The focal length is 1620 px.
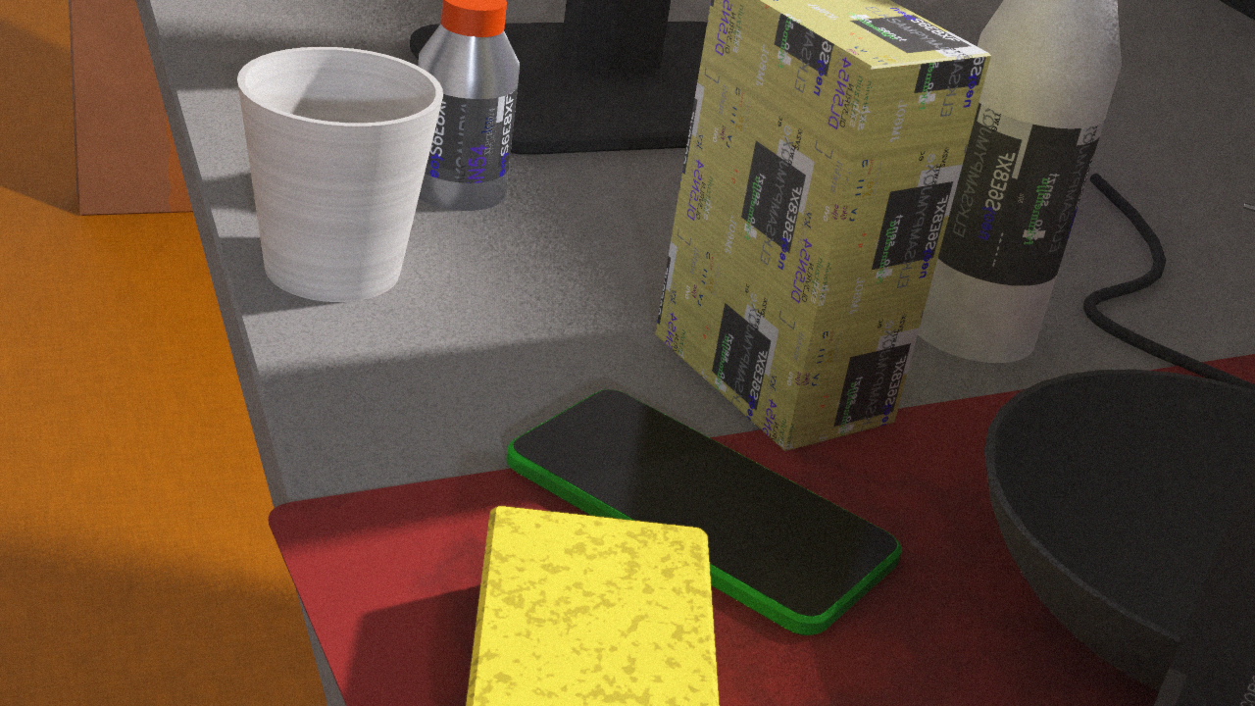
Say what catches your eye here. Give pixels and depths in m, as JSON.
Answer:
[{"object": "cup", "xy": [333, 170], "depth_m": 0.654}]

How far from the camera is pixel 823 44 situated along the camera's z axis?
0.578 metres

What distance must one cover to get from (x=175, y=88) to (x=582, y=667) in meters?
0.517

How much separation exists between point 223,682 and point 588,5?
100.7 cm

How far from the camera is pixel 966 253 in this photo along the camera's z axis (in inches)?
27.90

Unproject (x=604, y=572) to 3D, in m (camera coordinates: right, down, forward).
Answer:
(-0.007, 0.069, 0.508)

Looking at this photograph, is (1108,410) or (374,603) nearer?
(374,603)

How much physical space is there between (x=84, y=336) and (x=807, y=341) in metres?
1.778

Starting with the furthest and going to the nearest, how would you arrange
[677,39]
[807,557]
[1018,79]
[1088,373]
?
[677,39]
[1018,79]
[1088,373]
[807,557]

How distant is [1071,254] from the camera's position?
0.841m

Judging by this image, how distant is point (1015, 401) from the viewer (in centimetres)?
59.5

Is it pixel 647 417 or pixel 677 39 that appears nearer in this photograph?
pixel 647 417

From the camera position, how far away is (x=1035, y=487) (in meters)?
0.602

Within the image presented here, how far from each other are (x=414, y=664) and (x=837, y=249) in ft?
0.715

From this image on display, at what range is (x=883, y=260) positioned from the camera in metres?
0.615

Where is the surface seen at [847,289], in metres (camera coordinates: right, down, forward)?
(0.083, -0.024, 0.612)

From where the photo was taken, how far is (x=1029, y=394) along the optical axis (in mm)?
601

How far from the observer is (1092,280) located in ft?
2.682
